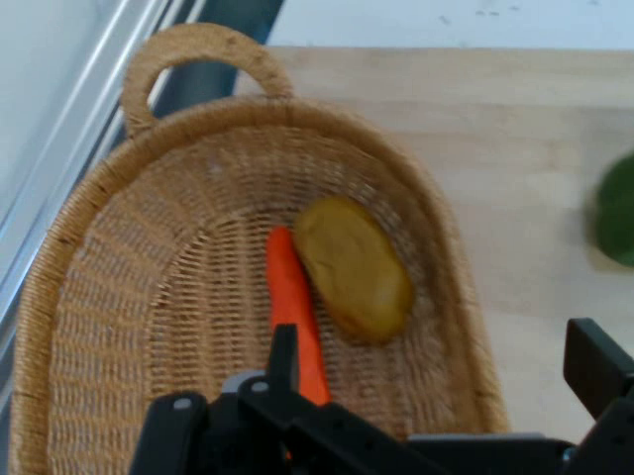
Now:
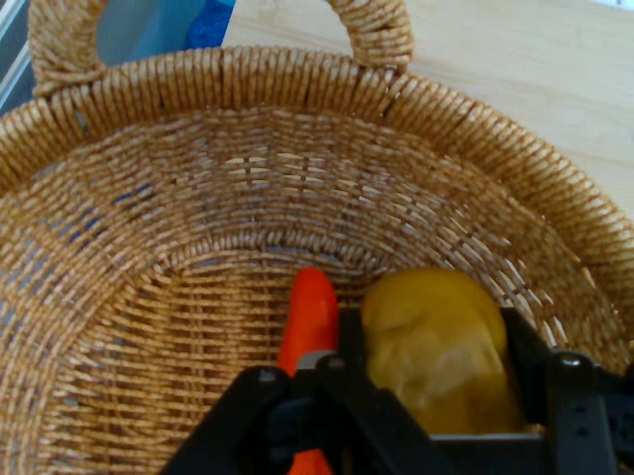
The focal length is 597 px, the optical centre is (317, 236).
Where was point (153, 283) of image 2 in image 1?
[198, 240]
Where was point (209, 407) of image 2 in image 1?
[232, 299]
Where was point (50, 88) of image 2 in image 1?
[132, 132]
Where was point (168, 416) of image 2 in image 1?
[210, 307]
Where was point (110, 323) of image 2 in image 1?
[177, 263]
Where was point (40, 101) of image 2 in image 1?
[130, 140]
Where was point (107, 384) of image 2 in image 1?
[178, 296]
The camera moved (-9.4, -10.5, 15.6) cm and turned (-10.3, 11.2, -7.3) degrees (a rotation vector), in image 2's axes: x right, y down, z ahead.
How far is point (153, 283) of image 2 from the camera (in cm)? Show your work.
Match in image 1: (198, 240)
Lens distortion: small
With the camera's turn undone = (198, 240) rotated by (10.3, -11.2, 7.3) degrees = (74, 104)
Parallax in y = 104 - 283 = -179 px
Pixels from centre = 104 - 236 = -132 px
Depth = (focal length × move down - pixels from centre × move ahead) / parallax = (597 × (-10.5) - (-132) × 15.6) / (-179) = (-6268.5 - (-2059.2)) / (-179) = -4209.3 / (-179) = 23.5 cm
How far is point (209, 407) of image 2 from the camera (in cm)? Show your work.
Match in image 1: (232, 299)
Lens distortion: small
With the camera's turn undone = (232, 299) rotated by (10.3, -11.2, 7.3) degrees = (107, 172)
Parallax in y = 172 - 407 = -235 px
Pixels from centre = 172 - 236 = -64 px
Depth = (focal length × move down - pixels from centre × move ahead) / parallax = (597 × (-10.5) - (-64) × 15.6) / (-235) = (-6268.5 - (-998.4)) / (-235) = -5270.1 / (-235) = 22.4 cm
